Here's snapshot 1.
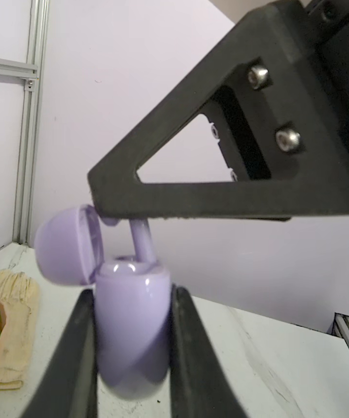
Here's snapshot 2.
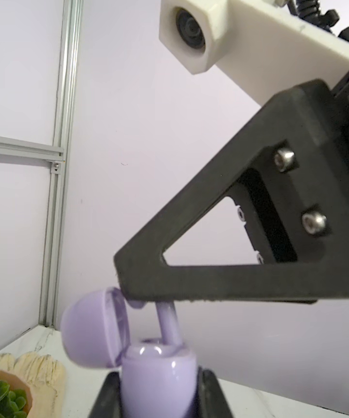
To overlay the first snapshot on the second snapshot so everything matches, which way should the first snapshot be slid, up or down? down
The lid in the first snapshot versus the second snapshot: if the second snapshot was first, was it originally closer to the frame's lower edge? yes
